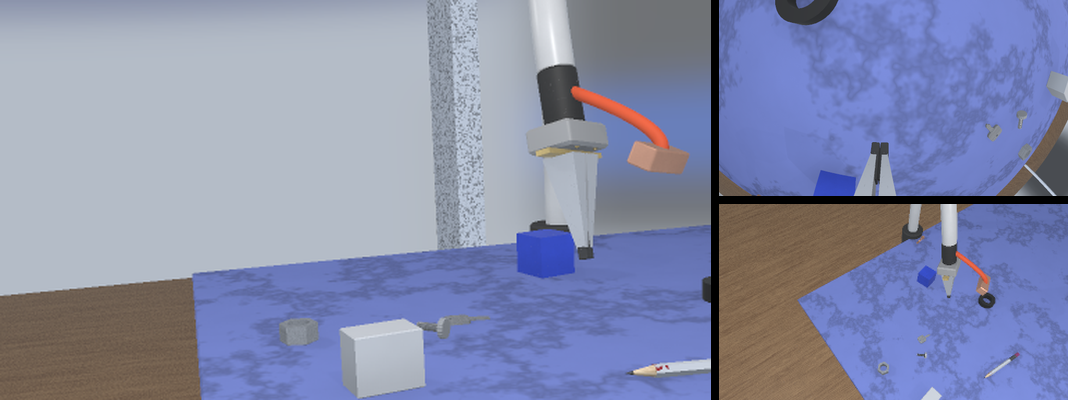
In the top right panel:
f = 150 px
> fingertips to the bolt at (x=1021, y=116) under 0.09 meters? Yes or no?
no
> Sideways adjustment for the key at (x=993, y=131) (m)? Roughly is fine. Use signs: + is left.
-0.16
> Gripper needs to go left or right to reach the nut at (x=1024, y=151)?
right
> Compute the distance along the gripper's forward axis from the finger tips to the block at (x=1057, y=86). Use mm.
65
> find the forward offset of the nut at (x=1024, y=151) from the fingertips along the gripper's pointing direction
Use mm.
41
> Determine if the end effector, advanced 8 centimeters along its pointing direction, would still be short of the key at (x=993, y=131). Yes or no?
no
